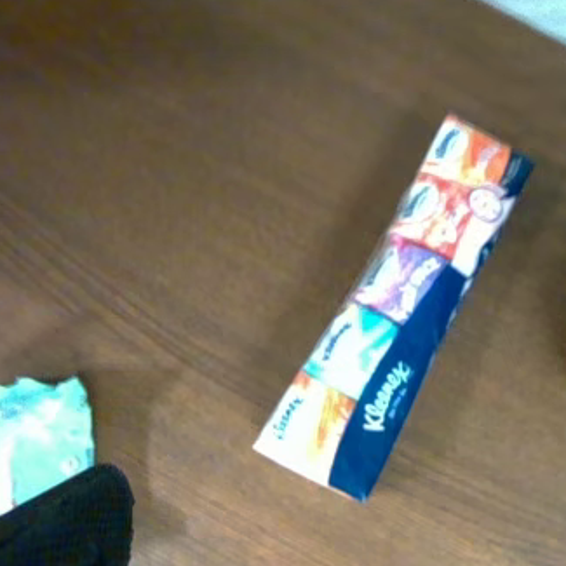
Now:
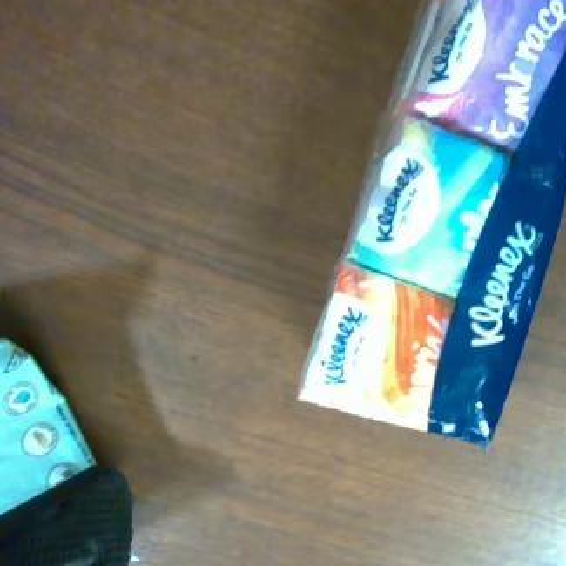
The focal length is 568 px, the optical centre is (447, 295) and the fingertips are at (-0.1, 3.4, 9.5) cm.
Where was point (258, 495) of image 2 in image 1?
[196, 549]
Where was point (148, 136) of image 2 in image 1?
[206, 300]
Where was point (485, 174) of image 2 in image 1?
[386, 333]
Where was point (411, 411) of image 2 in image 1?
[321, 465]
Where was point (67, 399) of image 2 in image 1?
[94, 447]
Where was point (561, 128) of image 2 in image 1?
[431, 319]
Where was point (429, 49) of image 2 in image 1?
[368, 272]
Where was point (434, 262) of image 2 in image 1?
[350, 376]
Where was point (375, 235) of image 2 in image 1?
[321, 357]
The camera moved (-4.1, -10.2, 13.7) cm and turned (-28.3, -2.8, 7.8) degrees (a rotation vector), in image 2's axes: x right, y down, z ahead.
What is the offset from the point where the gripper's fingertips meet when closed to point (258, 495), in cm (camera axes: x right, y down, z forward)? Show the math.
In image 1: (196, 549)
Lens distortion: small
With the camera's turn undone = (196, 549) rotated by (28.3, 2.8, -7.8) degrees = (265, 278)
Disparity in y = 278 − 495 = -217 px
Pixels from centre = 278 − 295 = -17 px
Depth = (focal length × move down − pixels from centre × move ahead) / disparity = (568 × (-10.2) − (-17) × 13.7) / (-217) = (-5793.6 − (-232.9)) / (-217) = -5560.7 / (-217) = 25.6 cm
Right of the camera = (x − centre x) × depth / focal length = (258 − 447) × 25.6 / 568 = -8.5 cm
Down from the camera = (y − centre y) × depth / focal length = (495 − 295) × 25.6 / 568 = 9.0 cm
Offset = (right, down, depth) − fingertips = (-8.5, 9.0, 25.6) − (-0.1, 3.4, 9.5) = (-8.4, 5.6, 16.1) cm
If I closed now, would that point be between the fingertips? no
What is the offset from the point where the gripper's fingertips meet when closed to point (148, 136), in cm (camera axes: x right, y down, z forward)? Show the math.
In image 1: (206, 300)
Lens distortion: small
With the camera's turn undone = (206, 300) rotated by (28.3, 2.8, -7.8) degrees = (196, 36)
Disparity in y = 36 − 136 = -100 px
Pixels from centre = 36 − 295 = -259 px
Depth = (focal length × move down − pixels from centre × move ahead) / disparity = (568 × (-10.2) − (-259) × 13.7) / (-100) = (-5793.6 − (-3548.3)) / (-100) = -2245.3 / (-100) = 22.5 cm
Right of the camera = (x − centre x) × depth / focal length = (148 − 447) × 22.5 / 568 = -11.8 cm
Down from the camera = (y − centre y) × depth / focal length = (136 − 295) × 22.5 / 568 = -6.3 cm
Offset = (right, down, depth) − fingertips = (-11.8, -6.3, 22.5) − (-0.1, 3.4, 9.5) = (-11.7, -9.7, 13.0) cm
If I closed now, would that point be between the fingertips? no
